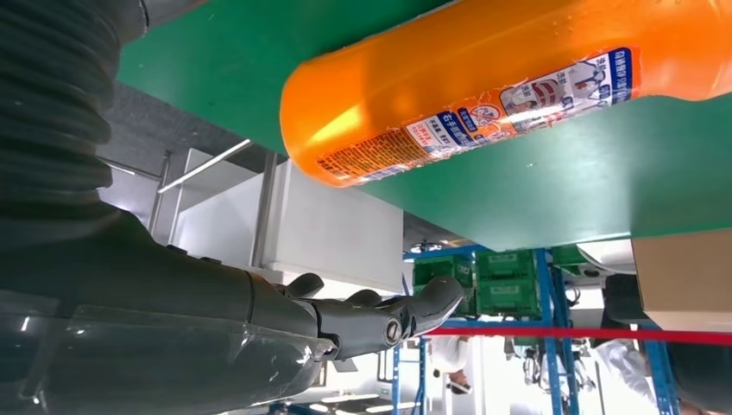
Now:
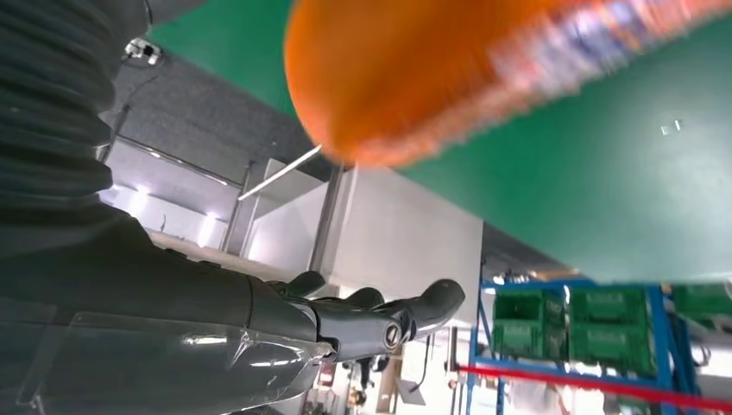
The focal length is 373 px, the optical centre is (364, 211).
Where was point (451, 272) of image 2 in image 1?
[379, 249]
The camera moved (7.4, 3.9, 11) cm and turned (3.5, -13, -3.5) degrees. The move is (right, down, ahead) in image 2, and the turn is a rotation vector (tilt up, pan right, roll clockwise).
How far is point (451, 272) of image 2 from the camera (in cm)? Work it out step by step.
In image 1: (379, 249)
Lens distortion: small
Corrected for the turn = (379, 249) rotated by (-3.5, 13, 3.5) degrees = (463, 278)
Parallax in x = 463 - 451 = 12 px
Pixels from centre = 463 - 364 = 99 px
Depth = (focal length * move right - pixels from centre * move ahead) / parallax = (373 * 7.4 - 99 * 11) / 12 = (2760.2 - 1089) / 12 = 1671.2 / 12 = 139.3 cm
